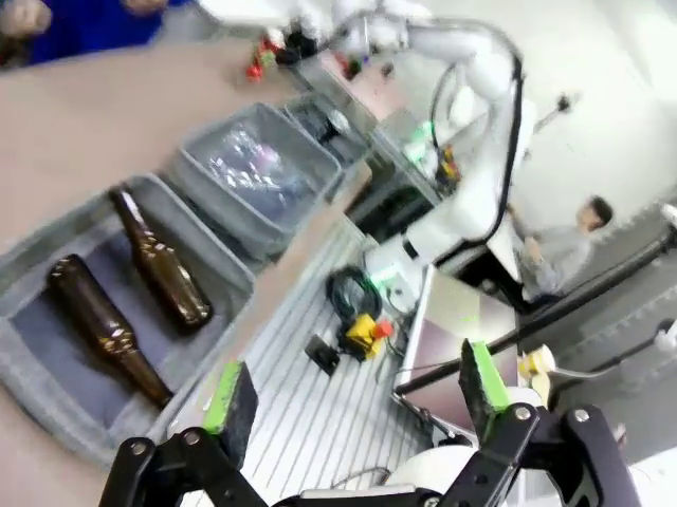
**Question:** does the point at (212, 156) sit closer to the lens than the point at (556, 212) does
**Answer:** Yes

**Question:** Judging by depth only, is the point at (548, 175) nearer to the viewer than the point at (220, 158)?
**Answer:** No

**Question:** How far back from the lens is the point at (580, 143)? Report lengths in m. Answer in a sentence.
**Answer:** It's roughly 2.87 m from the lens.

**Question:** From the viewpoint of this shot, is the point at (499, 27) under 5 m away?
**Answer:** Yes

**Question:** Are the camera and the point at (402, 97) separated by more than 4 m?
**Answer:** No

